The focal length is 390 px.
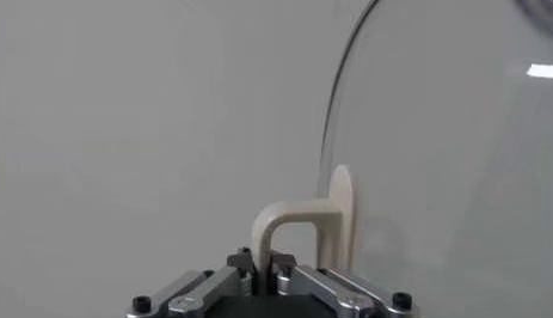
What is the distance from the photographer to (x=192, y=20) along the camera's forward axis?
0.545 meters

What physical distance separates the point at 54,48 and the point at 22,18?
6.9cm

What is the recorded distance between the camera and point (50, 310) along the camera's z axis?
2.218 ft

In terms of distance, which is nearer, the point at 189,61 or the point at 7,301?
the point at 189,61

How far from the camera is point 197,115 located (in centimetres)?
57.3

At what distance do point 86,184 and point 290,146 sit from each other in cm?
34.0

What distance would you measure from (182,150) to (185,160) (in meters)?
0.017

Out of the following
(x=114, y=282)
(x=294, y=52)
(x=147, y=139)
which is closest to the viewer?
(x=294, y=52)

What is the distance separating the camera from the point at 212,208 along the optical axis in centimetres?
60.1

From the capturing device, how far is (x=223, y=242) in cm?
61.0

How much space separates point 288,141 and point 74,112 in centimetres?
34.0

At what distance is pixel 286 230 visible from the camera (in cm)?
59.8

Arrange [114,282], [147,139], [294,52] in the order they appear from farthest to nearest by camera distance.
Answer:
[114,282] > [147,139] > [294,52]

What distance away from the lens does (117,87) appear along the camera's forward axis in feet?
1.893

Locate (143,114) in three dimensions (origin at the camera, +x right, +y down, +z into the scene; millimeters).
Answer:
(-202, -68, 581)

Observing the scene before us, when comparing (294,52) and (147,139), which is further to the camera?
(147,139)

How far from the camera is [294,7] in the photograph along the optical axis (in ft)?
1.737

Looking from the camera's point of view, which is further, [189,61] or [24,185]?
[24,185]

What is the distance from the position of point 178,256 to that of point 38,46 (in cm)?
39.7

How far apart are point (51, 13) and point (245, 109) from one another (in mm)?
329

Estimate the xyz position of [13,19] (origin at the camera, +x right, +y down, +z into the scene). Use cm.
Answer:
(-40.8, -21.6, 57.2)

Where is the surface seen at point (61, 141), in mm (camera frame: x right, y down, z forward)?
(-350, -28, 607)

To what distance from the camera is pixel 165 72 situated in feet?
1.853
